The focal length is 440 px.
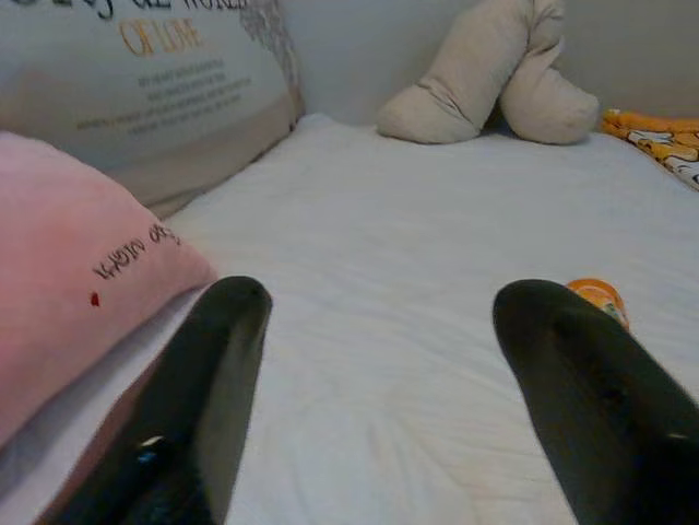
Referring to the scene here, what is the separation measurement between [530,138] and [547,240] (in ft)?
1.669

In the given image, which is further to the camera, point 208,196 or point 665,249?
point 208,196

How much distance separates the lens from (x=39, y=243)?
1.018 ft

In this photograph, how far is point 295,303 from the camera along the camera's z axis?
1.519 feet

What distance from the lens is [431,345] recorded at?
404 mm

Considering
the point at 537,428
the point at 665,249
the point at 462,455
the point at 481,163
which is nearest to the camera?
the point at 537,428

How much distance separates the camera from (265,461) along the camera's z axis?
0.301 meters

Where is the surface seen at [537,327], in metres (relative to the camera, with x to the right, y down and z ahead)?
(0.036, 0.013, 0.086)

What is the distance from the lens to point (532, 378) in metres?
0.089

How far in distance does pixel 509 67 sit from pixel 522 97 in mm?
72

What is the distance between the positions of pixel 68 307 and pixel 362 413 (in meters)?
0.221

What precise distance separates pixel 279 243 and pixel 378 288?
0.165 m

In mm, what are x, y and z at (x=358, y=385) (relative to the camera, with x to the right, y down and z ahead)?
(8, 102, 362)

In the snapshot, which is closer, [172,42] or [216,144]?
[172,42]

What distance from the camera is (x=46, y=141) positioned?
1.618 feet

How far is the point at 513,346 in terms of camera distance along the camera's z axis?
3.82 inches

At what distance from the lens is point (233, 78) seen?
0.818 meters
